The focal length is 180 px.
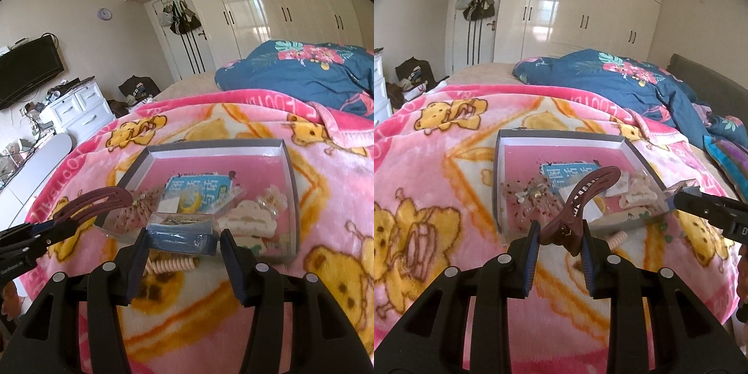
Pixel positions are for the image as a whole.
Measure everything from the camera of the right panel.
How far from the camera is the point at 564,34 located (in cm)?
177.4

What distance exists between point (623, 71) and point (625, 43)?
92.12 inches

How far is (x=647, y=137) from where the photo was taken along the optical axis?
1.608 feet

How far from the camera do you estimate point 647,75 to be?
0.52 m

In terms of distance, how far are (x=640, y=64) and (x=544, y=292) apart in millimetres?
1312

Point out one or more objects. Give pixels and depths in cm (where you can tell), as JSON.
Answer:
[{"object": "dark blue floral duvet", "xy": [630, 77], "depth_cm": 52.3}, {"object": "pink bear blanket", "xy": [414, 178], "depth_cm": 23.4}, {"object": "maroon hair clip", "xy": [586, 190]}, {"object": "shallow grey box", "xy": [559, 134], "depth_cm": 36.7}, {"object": "flecked clear packet", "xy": [530, 198]}]

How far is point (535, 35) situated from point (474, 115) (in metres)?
2.27

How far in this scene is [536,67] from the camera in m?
0.67

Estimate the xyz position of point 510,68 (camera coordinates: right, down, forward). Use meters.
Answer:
(-0.356, -0.846, 1.024)

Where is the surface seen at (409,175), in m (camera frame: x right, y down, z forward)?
(-0.276, -0.018, 0.234)

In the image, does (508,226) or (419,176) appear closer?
(508,226)

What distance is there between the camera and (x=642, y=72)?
1.722ft

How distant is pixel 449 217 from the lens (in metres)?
0.21

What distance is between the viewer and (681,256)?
0.773 feet

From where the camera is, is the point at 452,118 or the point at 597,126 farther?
the point at 597,126

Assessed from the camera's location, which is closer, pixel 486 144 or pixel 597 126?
pixel 486 144

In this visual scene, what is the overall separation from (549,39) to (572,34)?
0.33 meters

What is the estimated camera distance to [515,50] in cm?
185.2
